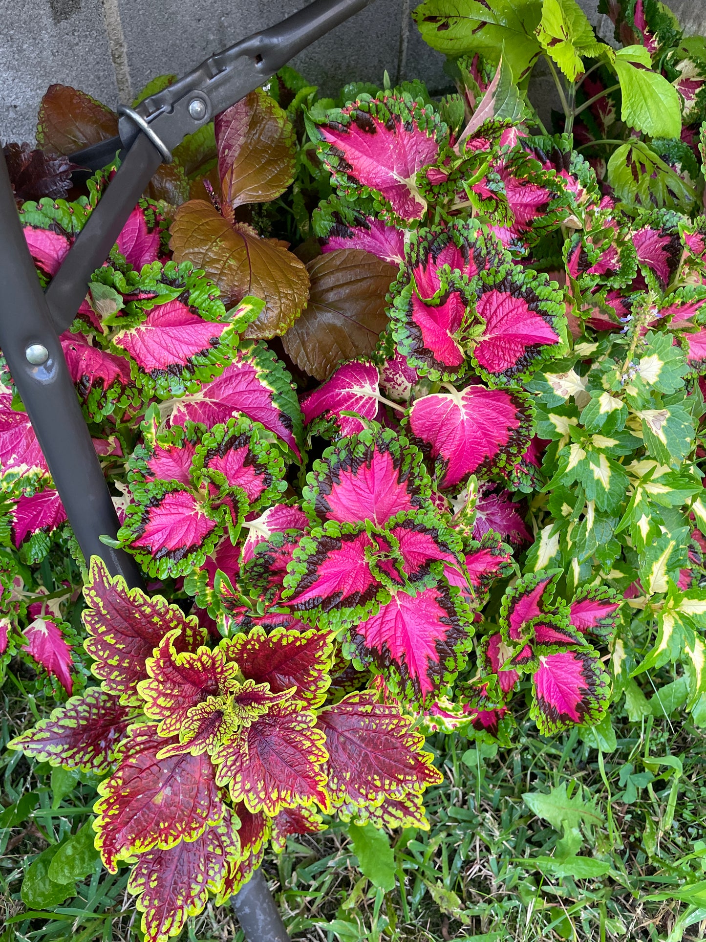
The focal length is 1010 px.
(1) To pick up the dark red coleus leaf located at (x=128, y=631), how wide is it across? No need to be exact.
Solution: 0.05 m.
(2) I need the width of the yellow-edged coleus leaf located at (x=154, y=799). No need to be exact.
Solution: 0.06 m.
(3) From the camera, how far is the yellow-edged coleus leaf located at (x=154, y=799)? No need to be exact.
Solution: 0.54 m.
